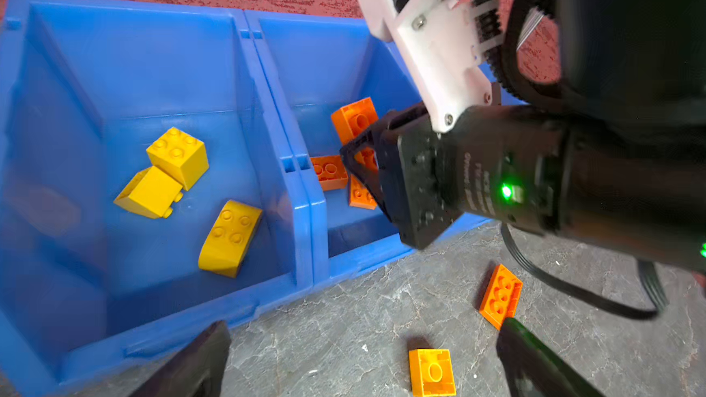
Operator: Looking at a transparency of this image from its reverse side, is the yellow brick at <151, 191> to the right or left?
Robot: right
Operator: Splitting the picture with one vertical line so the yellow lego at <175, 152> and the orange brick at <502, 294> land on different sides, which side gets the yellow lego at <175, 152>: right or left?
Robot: left
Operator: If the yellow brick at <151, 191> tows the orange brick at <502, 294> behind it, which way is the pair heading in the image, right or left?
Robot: left
